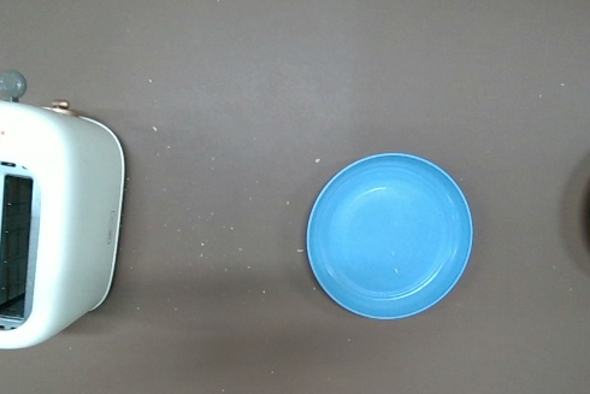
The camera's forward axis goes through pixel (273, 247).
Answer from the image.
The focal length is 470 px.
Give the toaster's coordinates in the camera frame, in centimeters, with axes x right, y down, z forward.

[-19.3, -7.1, 39.8]

